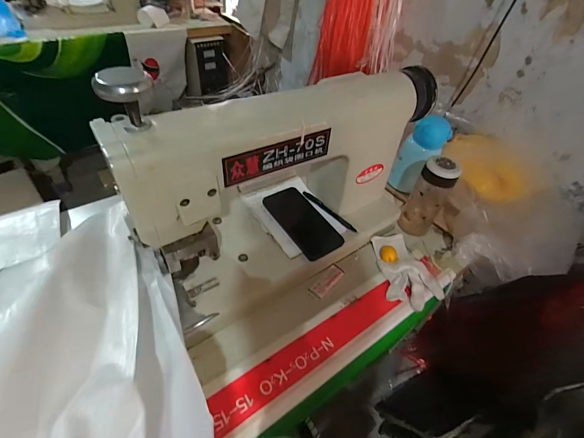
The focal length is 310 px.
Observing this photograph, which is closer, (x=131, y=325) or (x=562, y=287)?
(x=131, y=325)

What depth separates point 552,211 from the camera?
790 mm

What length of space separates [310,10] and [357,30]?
458 millimetres

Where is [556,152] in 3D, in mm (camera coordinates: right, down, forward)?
(677, -171, 777)

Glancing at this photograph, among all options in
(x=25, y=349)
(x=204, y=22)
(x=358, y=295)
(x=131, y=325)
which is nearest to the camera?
(x=25, y=349)

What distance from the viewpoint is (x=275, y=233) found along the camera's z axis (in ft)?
1.86

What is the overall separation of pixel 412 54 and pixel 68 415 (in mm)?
1142

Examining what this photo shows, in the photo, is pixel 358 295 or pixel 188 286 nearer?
pixel 188 286

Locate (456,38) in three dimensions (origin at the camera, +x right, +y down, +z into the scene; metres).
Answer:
(0.468, -0.513, 0.874)

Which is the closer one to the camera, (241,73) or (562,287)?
(562,287)

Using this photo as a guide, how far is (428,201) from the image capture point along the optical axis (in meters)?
0.64

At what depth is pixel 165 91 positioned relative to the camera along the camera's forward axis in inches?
66.22

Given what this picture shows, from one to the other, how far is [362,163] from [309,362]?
0.39 meters

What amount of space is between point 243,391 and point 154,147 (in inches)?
13.36

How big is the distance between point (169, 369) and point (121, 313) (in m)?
0.09

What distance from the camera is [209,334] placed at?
457mm

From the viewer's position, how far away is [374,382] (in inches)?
43.35

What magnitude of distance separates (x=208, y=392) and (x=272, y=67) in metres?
1.57

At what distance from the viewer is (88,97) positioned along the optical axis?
145.2 centimetres

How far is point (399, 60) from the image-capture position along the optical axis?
39.88 inches

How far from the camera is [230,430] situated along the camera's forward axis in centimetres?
40.5

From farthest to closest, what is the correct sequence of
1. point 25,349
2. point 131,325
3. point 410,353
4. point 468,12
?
point 410,353 > point 468,12 > point 131,325 > point 25,349

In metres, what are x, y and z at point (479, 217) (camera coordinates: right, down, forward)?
(0.361, -0.002, 0.587)
